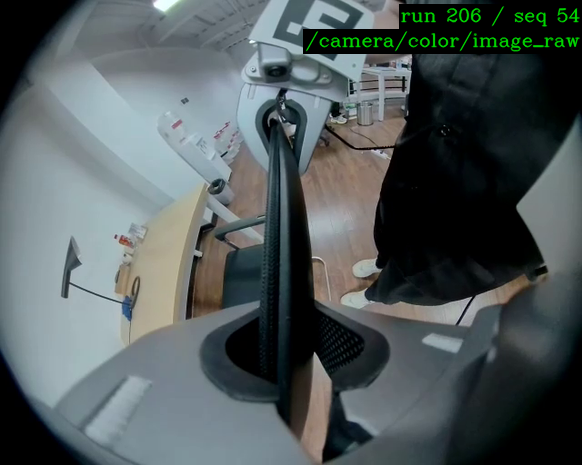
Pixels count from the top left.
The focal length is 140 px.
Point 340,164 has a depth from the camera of 1.43 m.
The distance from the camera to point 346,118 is 1.86 m.
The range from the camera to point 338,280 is 0.95 m.
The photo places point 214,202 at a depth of 0.76 m.
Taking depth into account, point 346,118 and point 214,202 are 2.52 m apart.
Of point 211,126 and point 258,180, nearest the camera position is point 258,180.
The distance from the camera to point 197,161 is 1.64 m.
